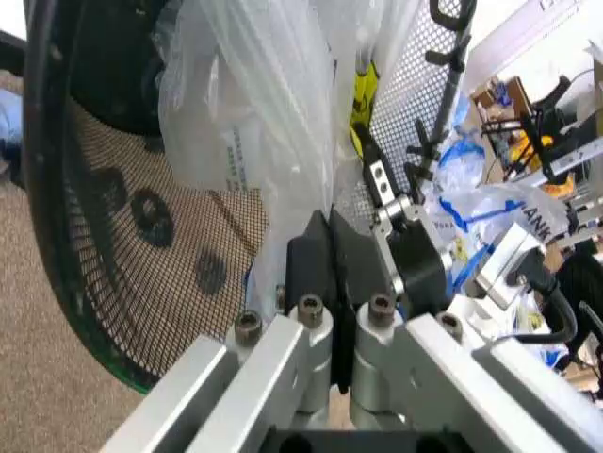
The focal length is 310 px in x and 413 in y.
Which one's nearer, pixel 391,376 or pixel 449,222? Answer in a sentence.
It looks like pixel 391,376 is nearer.
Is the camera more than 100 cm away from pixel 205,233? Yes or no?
No.
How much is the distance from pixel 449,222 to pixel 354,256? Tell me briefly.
Approximately 85 cm.
